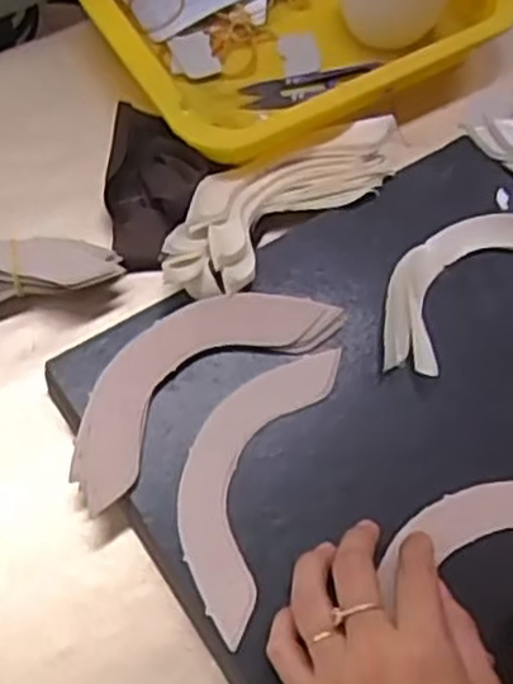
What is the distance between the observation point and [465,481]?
45.4 centimetres

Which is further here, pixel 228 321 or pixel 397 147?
pixel 397 147

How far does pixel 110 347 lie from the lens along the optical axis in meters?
0.47

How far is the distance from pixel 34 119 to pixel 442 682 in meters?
0.41

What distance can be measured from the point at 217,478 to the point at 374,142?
0.24 m

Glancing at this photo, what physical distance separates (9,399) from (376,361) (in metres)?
0.20

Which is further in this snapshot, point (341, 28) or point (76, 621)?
point (341, 28)

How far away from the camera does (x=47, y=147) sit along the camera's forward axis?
0.55 m

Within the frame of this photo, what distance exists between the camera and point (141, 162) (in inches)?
21.34

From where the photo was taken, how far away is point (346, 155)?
550mm

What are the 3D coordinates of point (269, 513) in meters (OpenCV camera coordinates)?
(0.006, 0.086, 0.435)

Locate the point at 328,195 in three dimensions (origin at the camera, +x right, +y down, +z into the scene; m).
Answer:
(0.043, -0.088, 0.534)

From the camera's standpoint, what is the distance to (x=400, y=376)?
47.1 centimetres

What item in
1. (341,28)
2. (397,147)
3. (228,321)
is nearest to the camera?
(228,321)

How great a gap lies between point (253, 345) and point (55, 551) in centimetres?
15.1

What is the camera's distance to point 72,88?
0.58 m

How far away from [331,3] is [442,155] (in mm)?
162

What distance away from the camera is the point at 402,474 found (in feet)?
1.49

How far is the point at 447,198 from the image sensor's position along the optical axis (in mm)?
536

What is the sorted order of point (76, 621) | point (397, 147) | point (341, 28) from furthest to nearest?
point (341, 28) → point (397, 147) → point (76, 621)

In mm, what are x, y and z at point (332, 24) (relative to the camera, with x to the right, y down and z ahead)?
(52, -222, 626)

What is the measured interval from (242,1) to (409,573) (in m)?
0.41

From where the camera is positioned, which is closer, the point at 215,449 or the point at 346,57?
the point at 215,449
